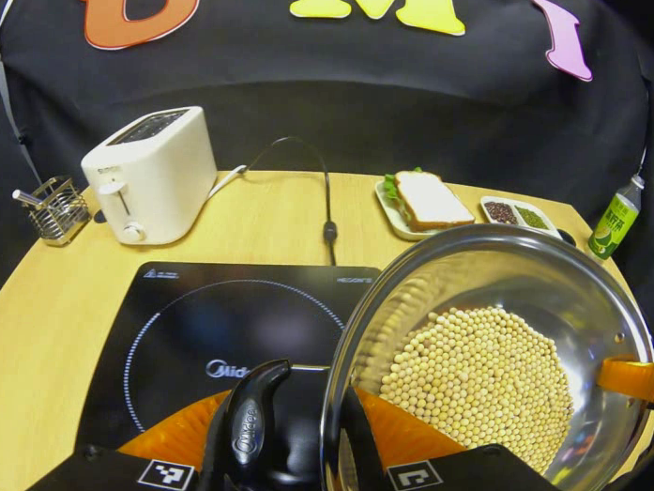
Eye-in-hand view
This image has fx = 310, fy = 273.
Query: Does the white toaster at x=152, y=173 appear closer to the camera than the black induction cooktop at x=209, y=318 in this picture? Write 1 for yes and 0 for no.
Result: 0
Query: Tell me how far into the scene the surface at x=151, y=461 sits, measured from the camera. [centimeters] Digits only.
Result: 5.5
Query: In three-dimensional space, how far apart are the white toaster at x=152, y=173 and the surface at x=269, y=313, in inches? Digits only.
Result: 8.6
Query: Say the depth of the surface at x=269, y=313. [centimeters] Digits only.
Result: 24.7
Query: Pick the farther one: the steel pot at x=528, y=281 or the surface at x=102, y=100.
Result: surface at x=102, y=100
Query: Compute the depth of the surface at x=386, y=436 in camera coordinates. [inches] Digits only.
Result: 3.4
